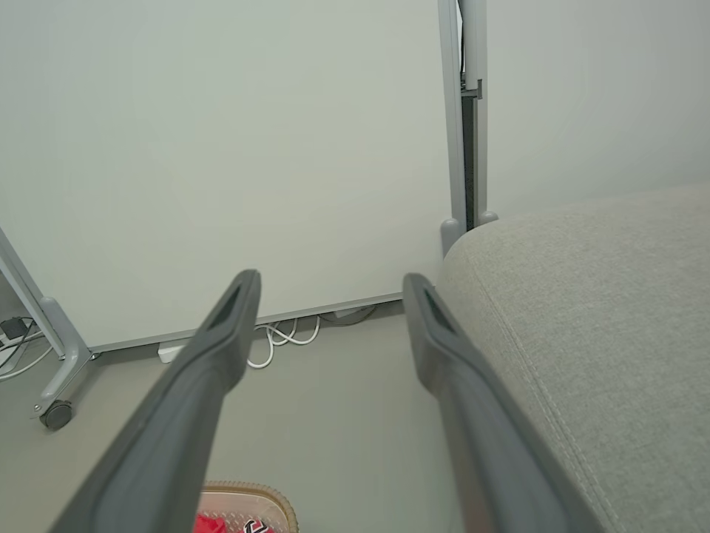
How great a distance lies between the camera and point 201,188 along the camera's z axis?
708mm

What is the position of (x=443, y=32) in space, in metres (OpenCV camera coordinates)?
(0.149, -0.397, 0.610)

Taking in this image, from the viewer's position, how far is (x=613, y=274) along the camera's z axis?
1.071 ft

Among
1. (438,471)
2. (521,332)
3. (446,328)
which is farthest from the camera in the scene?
(438,471)

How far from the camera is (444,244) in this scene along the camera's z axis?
0.803 m

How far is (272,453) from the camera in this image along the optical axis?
24.91 inches

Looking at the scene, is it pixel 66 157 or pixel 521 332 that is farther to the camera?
pixel 66 157

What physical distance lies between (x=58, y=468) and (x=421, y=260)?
866mm

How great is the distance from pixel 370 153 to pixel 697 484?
630 mm

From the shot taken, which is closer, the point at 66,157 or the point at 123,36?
the point at 123,36

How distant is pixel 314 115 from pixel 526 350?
0.543 m

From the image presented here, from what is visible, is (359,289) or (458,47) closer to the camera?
(458,47)

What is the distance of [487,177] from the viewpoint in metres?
0.740

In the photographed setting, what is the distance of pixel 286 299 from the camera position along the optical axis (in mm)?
849

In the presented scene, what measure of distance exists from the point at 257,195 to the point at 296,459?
19.71 inches

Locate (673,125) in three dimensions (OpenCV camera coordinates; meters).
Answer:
(0.615, -0.272, 0.701)

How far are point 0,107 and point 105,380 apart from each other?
654mm

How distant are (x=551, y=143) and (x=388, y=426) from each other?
618 millimetres

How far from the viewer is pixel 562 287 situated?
335mm

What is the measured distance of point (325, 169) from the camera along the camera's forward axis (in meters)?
0.707

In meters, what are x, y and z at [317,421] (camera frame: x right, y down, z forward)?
(-0.072, 0.293, 0.677)

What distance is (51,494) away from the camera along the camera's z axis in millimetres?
618

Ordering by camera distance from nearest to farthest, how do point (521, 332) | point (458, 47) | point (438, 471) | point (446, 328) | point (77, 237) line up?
point (446, 328)
point (521, 332)
point (438, 471)
point (458, 47)
point (77, 237)
